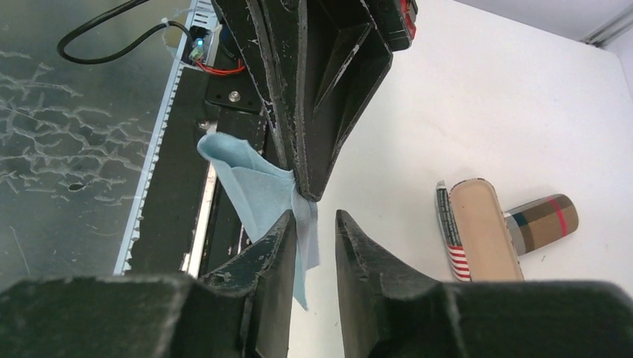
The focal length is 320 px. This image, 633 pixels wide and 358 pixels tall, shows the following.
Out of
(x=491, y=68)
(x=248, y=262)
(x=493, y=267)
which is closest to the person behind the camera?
(x=248, y=262)

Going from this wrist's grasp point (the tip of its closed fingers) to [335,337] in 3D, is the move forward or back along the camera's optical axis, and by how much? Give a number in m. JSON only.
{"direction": "forward", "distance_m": 0.206}

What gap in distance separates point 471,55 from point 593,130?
27.5cm

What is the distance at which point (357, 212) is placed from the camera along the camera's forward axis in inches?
16.22

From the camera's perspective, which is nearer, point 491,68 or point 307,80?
point 307,80

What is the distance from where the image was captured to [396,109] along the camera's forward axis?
48.6 centimetres

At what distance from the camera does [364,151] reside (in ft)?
1.46

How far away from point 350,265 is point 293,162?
0.06 meters

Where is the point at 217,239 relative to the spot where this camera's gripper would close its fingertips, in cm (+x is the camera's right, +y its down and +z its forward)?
(-11.1, 4.9, 20.6)

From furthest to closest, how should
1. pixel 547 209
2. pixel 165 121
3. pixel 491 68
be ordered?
1. pixel 491 68
2. pixel 547 209
3. pixel 165 121

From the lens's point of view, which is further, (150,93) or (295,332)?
(150,93)

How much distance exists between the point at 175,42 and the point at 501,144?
20.14 inches

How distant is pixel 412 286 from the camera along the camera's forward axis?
0.07 metres

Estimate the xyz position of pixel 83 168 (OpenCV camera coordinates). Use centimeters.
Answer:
(-25.2, -1.1, 33.9)

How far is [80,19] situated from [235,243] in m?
0.34

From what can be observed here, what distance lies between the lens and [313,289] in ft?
1.20

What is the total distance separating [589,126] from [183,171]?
709 mm

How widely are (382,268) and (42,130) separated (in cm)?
41.3

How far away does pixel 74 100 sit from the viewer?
0.36 meters

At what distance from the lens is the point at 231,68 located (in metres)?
0.42

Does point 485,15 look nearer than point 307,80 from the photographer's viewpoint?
No

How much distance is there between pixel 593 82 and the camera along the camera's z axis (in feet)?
2.13

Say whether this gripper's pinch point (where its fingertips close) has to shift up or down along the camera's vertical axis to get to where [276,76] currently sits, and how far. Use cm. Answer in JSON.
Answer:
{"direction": "up", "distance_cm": 5.7}

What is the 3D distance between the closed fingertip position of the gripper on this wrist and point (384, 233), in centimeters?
28.2

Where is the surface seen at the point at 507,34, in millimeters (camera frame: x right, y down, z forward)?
(367, -283, 622)

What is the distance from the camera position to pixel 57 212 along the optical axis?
0.32 meters

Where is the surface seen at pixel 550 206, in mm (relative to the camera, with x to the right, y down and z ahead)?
(332, 39, 457)
